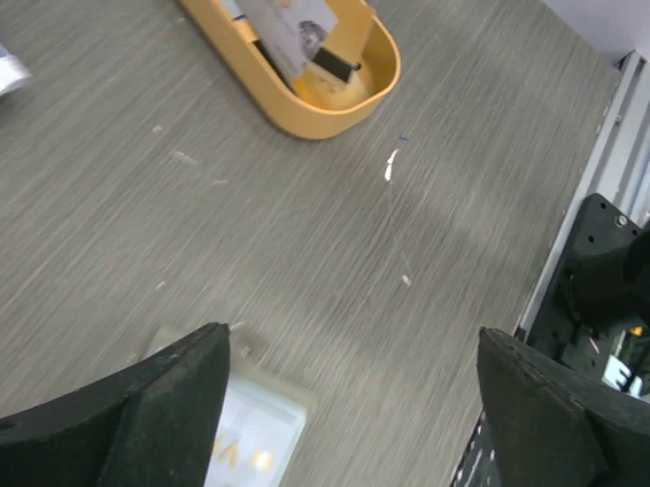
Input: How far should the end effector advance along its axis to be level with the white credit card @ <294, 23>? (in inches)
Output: 10.2 inches
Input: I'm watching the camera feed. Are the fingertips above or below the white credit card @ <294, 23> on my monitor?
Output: below
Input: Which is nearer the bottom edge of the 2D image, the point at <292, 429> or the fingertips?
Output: the point at <292, 429>
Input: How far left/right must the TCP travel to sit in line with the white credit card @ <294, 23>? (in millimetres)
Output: 41 millimetres left
